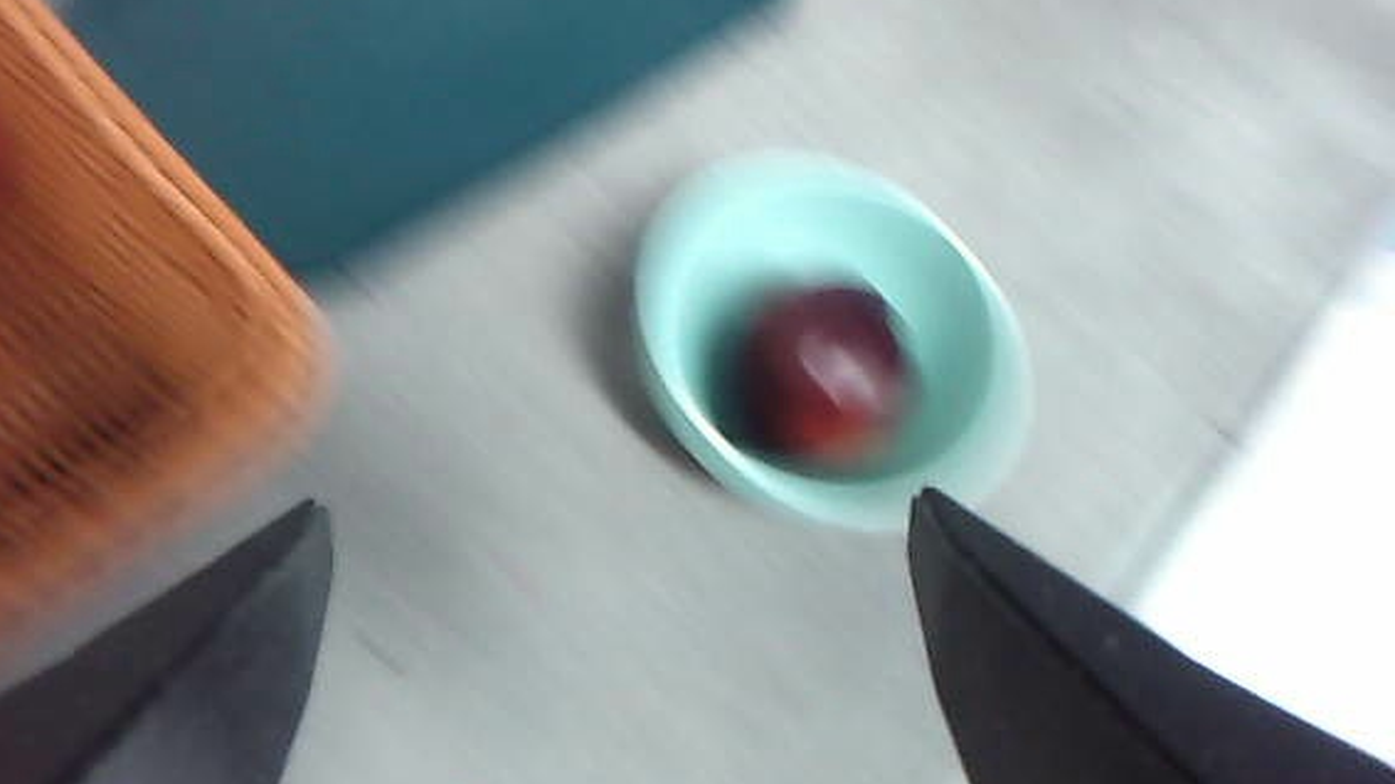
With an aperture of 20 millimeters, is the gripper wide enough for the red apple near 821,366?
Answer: no
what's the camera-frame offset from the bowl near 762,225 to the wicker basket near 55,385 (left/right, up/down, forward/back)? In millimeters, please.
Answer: 216 millimeters left, 49 millimeters down, 65 millimeters back
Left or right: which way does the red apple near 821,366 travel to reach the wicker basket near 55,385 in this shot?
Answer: left
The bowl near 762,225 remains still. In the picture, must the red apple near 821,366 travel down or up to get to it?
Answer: up
